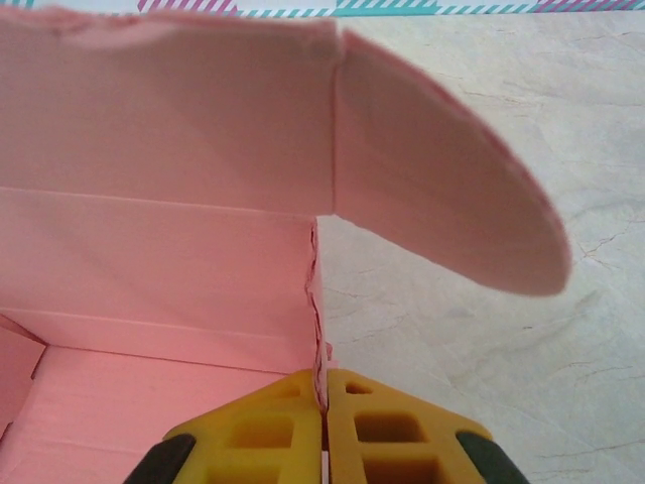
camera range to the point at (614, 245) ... 22.2 cm
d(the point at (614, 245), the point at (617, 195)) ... 3.7 cm
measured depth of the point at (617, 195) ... 23.7 cm
